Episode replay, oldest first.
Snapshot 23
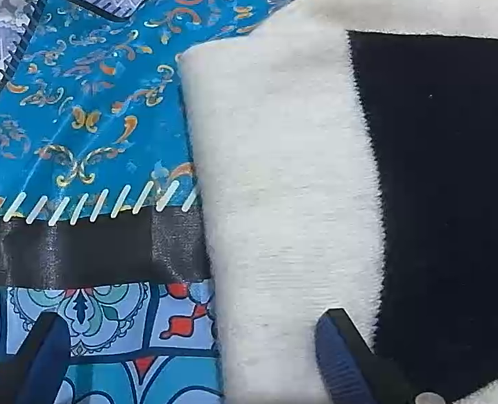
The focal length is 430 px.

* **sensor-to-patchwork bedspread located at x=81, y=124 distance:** 18.0cm
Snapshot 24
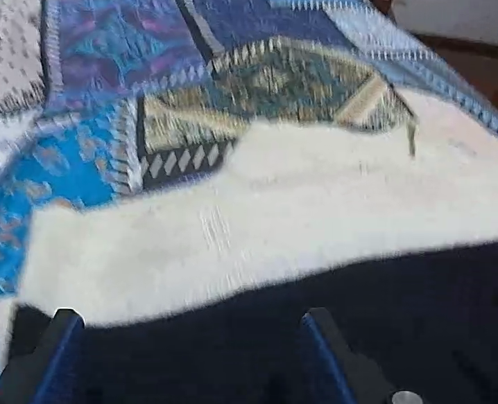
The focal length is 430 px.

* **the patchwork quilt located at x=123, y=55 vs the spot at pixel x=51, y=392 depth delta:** 37.0cm
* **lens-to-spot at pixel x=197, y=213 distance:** 23.6cm
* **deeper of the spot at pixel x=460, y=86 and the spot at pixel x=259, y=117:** The spot at pixel x=460, y=86
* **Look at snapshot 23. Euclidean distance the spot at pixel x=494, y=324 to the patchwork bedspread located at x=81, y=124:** 17.8cm
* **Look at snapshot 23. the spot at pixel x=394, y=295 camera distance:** 11.2cm
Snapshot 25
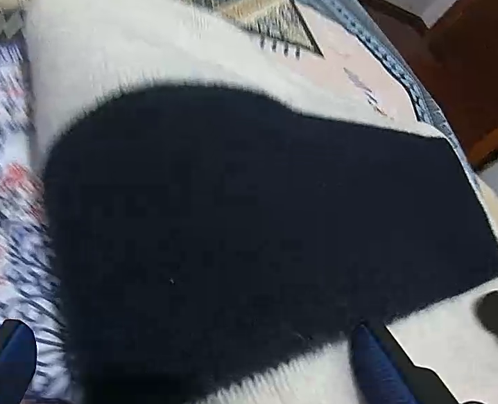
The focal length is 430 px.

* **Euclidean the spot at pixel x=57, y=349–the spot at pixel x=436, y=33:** 244.8cm
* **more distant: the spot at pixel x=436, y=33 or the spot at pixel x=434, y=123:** The spot at pixel x=436, y=33
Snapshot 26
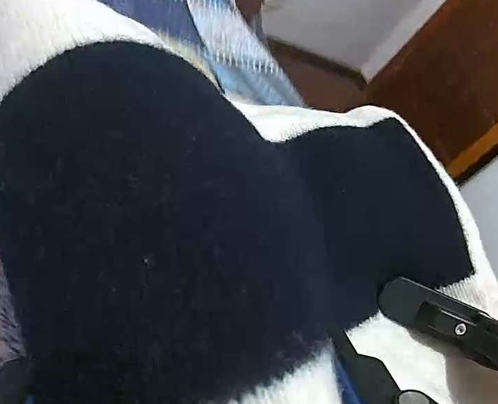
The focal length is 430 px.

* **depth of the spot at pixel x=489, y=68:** 176.9cm
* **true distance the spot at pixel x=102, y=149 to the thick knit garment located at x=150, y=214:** 2.2cm
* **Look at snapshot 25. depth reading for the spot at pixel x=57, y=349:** 13.2cm
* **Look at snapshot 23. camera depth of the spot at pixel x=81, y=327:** 14.7cm
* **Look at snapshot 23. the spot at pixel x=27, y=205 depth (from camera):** 16.4cm
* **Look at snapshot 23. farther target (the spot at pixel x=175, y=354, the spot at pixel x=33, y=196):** The spot at pixel x=33, y=196
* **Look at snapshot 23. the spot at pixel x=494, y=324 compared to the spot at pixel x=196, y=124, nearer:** The spot at pixel x=494, y=324
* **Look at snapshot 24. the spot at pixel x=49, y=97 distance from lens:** 42.0cm
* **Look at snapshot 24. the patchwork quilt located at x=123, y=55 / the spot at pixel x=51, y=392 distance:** 43.6cm
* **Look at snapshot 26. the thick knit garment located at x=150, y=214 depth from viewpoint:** 9.7cm
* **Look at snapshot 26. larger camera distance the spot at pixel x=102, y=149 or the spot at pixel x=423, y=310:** The spot at pixel x=423, y=310
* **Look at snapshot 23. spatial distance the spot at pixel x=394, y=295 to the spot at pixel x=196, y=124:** 9.1cm
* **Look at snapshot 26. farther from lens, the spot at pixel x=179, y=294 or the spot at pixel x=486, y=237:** The spot at pixel x=486, y=237
